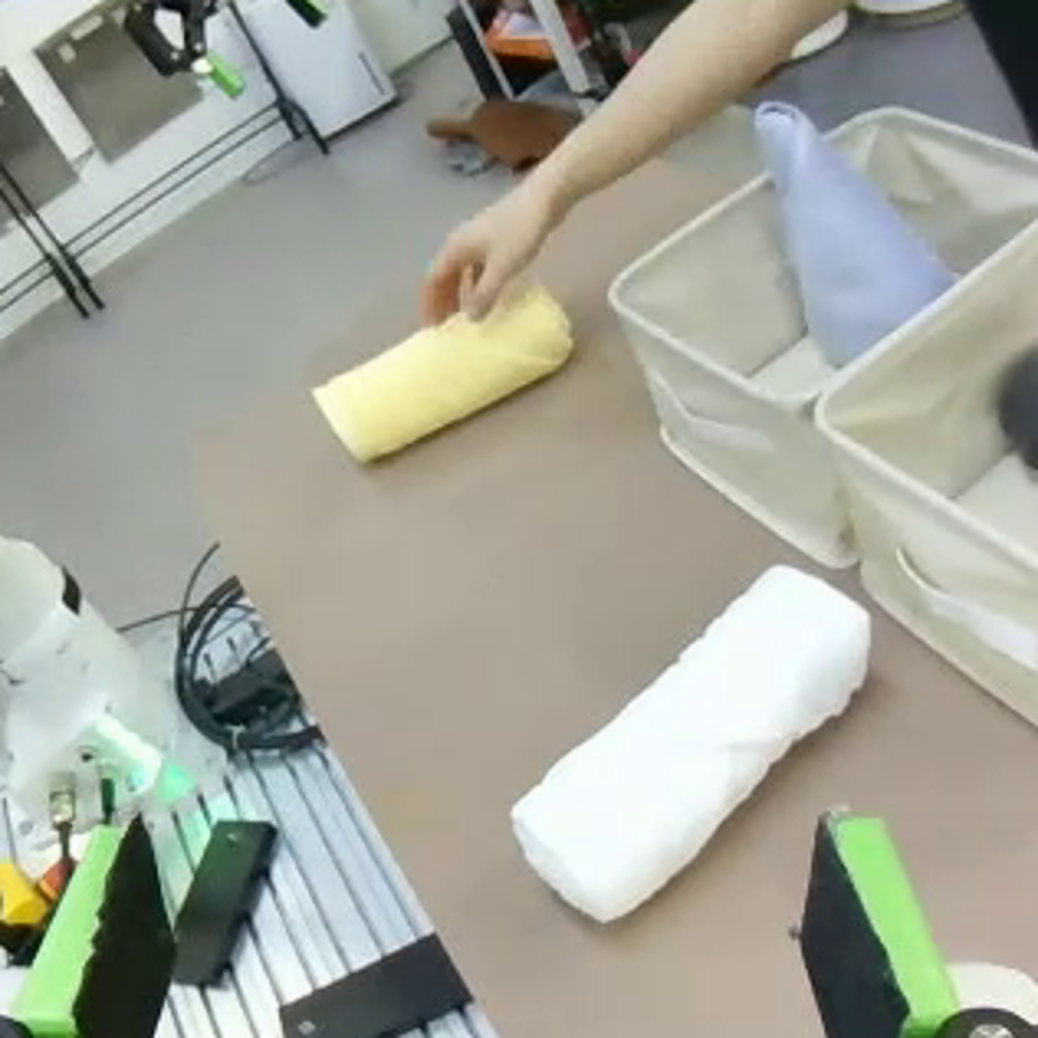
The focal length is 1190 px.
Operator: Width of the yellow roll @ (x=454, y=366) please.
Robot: Roughly 7.9 centimetres.
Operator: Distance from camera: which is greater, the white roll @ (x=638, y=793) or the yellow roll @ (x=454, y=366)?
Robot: The yellow roll.
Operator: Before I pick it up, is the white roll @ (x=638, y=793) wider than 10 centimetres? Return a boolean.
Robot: False
